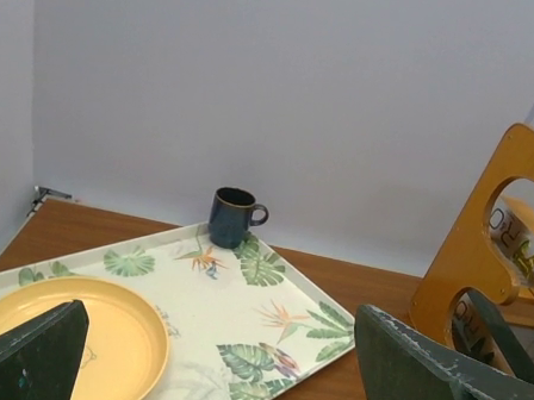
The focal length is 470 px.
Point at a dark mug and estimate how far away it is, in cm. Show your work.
Pixel: (234, 216)
Opposite edges: (209, 237), (251, 196)
Size in the image = √((251 − 209)² + (237 − 196)²) = 59 px
Physical size ≈ 9.0 cm
Distance = focal length × physical size / size in the image = 470 × 9.0 / 59 = 71.7 cm
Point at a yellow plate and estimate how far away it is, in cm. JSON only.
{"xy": [95, 344], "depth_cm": 50.2}
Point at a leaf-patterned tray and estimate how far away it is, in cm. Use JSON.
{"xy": [249, 331], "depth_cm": 58.4}
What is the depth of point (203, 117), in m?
0.705
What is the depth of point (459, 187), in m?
0.748
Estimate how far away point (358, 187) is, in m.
0.754
